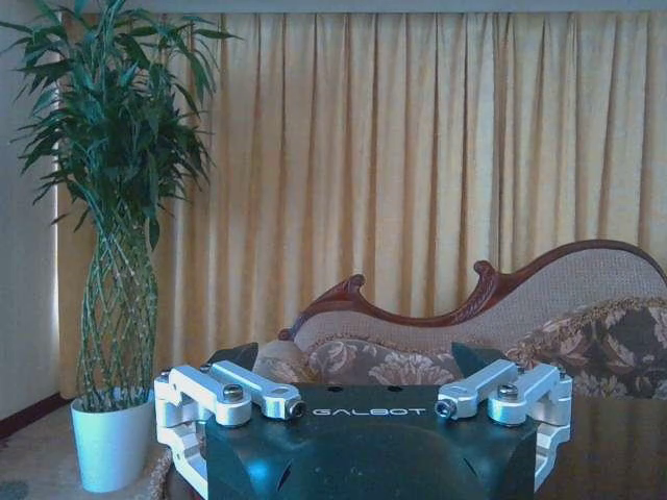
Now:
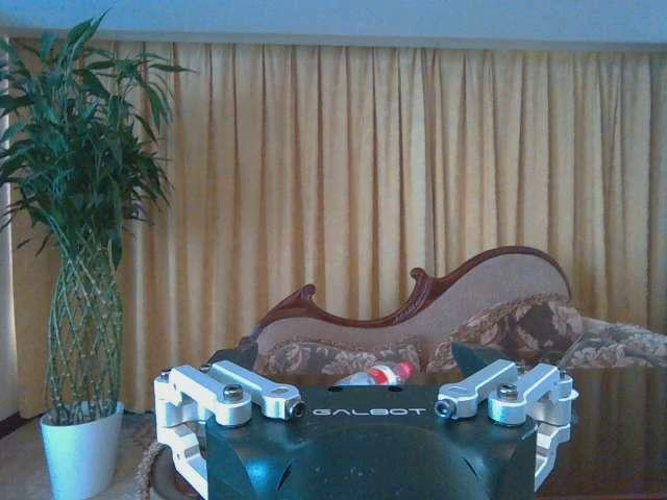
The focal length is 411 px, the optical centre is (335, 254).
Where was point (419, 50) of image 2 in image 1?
[490, 15]
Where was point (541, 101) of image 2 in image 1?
[637, 72]
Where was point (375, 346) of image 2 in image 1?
[431, 348]
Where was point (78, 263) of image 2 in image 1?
[113, 241]
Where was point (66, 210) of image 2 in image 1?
[101, 184]
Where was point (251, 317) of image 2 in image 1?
[293, 308]
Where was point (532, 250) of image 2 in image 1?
[623, 245]
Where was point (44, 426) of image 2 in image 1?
[74, 411]
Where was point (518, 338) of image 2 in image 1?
[608, 349]
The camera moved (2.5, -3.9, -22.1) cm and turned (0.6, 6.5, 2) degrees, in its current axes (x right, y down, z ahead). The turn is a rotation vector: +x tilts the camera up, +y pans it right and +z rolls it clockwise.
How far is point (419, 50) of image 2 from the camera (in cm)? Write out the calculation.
In image 1: (490, 15)
Lens distortion: small
With the camera's turn undone = (490, 15) rotated by (-0.6, -6.5, -2) degrees = (430, 24)
Disparity in y = 24 - 50 = -26 px
Pixels from centre = 24 - 254 = -230 px
Depth = (focal length * move down - pixels from centre * move ahead) / disparity = (411 * (-3.9) - (-230) * (-22.1)) / (-26) = (-1602.9 - 5083) / (-26) = -6685.9 / (-26) = 257.1 cm
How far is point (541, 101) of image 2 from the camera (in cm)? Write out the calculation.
In image 1: (637, 72)
Lens distortion: small
With the camera's turn undone = (637, 72) rotated by (-0.6, -6.5, -2) degrees = (564, 81)
Disparity in x = 564 - 541 = 23 px
Pixels from centre = 564 - 335 = 229 px
Depth = (focal length * move right - pixels from centre * move ahead) / disparity = (411 * 2.5 - 229 * (-22.1)) / 23 = (1027.5 - (-5060.9)) / 23 = 6088.4 / 23 = 264.7 cm
